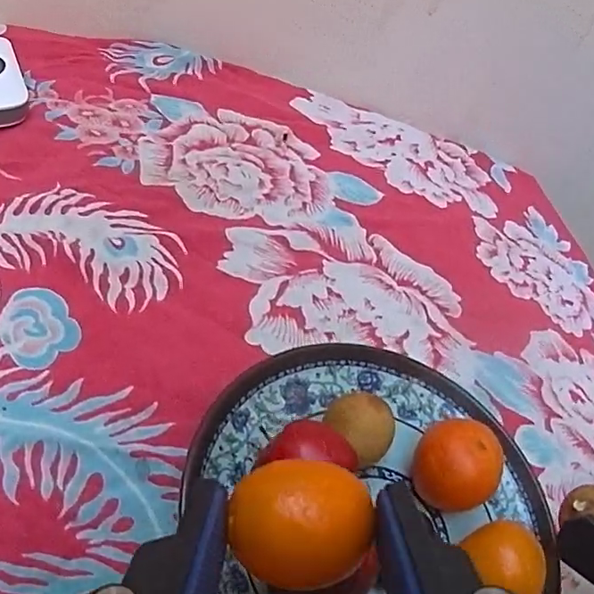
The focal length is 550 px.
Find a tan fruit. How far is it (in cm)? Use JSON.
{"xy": [361, 416], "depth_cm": 18.0}
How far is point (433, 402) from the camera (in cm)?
22.3
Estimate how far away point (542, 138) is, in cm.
45.1
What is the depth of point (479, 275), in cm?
32.2
